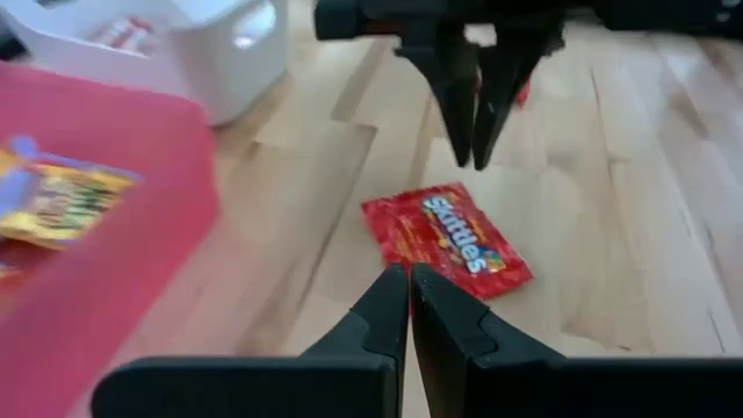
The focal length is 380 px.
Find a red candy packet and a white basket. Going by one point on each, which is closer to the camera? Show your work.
Red candy packet: at (432, 228), depth ≈ 22.4 cm
White basket: at (215, 63), depth ≈ 26.1 cm
Compare the depths: 22.4 < 26.1
Closer: red candy packet
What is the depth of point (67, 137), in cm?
24.8
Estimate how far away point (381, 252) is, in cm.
22.1
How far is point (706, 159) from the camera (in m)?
0.29
